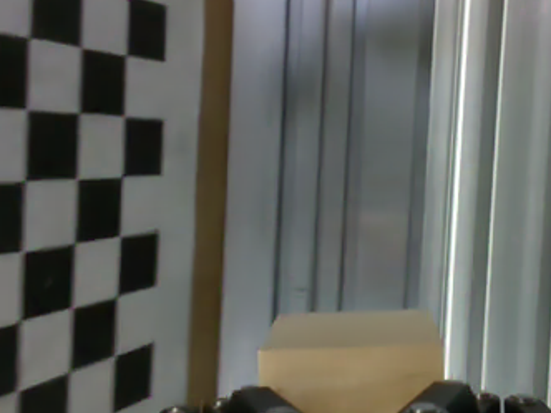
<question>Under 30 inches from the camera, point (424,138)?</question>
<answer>yes</answer>
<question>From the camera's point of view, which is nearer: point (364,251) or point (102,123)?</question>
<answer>That's point (102,123).</answer>
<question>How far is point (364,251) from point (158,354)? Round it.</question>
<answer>Straight line: 5 inches.</answer>
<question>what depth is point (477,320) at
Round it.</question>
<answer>Around 17 inches.</answer>
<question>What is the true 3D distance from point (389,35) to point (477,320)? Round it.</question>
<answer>Straight line: 7 inches.</answer>
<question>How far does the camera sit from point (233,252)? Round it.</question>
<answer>Roughly 18 inches from the viewpoint.</answer>
